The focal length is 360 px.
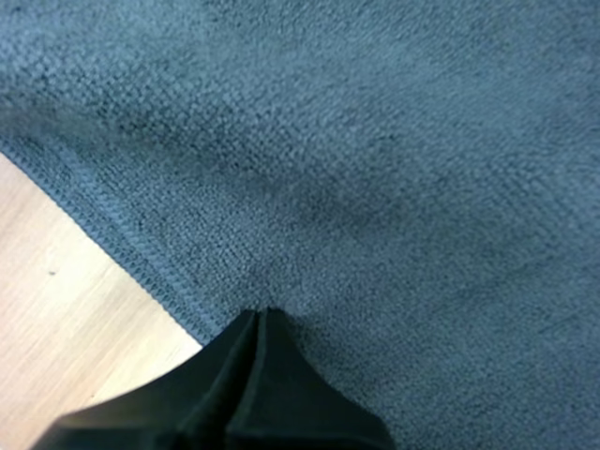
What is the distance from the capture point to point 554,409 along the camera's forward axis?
0.11m

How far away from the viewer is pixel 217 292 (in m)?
0.11

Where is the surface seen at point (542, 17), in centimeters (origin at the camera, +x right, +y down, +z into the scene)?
(6.6, -5.8, 9.9)

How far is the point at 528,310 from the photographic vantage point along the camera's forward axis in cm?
10.7

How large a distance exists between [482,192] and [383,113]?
0.03 meters

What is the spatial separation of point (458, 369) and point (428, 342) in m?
0.01

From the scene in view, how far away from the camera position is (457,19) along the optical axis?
101 millimetres

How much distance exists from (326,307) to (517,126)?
0.07 metres

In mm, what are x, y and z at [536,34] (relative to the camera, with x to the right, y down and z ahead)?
(65, -54, 100)

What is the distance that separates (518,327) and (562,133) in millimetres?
57

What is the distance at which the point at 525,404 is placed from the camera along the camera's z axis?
10.8 centimetres

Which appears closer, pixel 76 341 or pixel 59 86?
pixel 59 86

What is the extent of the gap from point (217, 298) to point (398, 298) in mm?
55

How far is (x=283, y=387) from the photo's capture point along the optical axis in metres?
0.07

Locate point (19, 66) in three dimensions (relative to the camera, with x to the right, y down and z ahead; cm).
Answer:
(-6.9, -4.0, 8.8)

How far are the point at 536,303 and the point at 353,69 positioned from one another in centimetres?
8.6

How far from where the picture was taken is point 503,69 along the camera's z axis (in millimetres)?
101

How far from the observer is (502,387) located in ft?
0.36

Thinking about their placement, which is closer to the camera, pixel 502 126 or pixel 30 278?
pixel 502 126

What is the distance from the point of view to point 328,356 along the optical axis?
0.11 m
